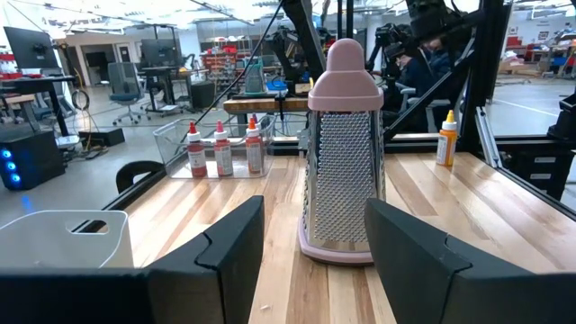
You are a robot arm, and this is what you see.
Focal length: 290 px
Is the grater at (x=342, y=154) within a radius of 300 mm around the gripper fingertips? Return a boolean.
true
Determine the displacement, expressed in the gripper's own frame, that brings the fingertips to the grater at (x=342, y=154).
46 mm right, 43 mm down, 210 mm forward
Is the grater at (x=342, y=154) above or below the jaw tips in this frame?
above
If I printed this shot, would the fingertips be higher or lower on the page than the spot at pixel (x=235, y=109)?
lower
